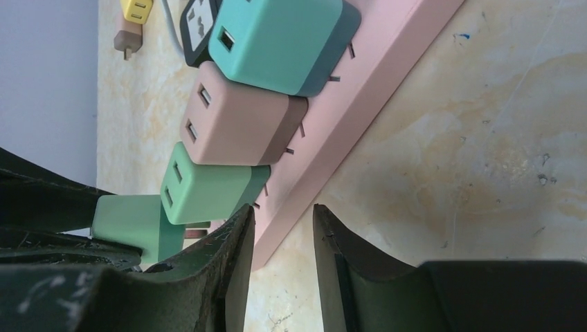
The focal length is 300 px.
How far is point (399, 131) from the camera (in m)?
0.14
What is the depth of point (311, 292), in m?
0.18
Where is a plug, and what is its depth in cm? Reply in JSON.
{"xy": [239, 115], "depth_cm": 12.1}
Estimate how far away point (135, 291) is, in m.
0.04
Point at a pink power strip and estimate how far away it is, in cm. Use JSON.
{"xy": [402, 24], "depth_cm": 10.7}
